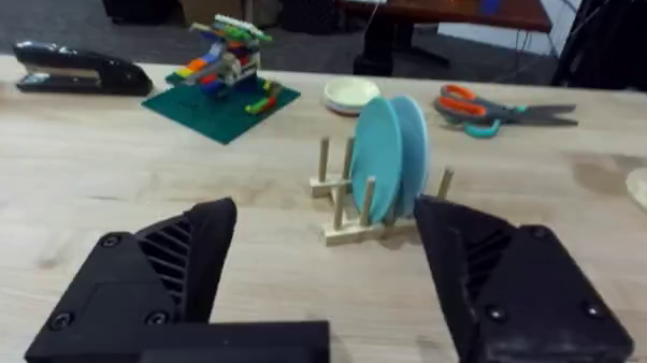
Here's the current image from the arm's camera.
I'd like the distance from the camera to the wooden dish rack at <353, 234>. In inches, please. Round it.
It's 15in away.
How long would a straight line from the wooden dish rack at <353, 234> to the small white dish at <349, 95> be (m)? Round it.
Estimated: 0.26m.
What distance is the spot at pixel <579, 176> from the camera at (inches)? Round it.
The depth is 18in.
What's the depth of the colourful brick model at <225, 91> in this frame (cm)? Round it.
The camera is 56cm from the colourful brick model at <225, 91>.
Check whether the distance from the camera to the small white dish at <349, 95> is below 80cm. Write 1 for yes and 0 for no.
1
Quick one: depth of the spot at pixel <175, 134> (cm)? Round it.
Estimated at 50cm.
